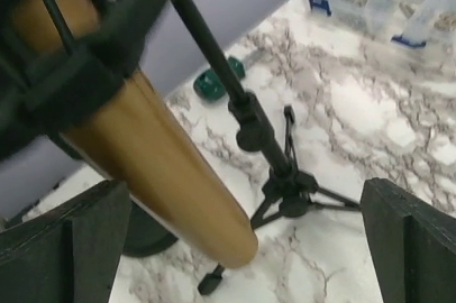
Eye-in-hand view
Query: left or right for the microphone
Result: left
Query: What lateral offset do the fingertips have to make up to be aligned with the tripod stand seen at (290, 186)? In millimeters, please.
Result: right 28 millimetres
Query: Determine the axial distance between the fingertips and the tripod stand seen at (290, 186). In millimeters, please.
Result: 105 millimetres
Query: Find the distance between the microphone and the camera. In millimeters, please.
Result: 122 millimetres
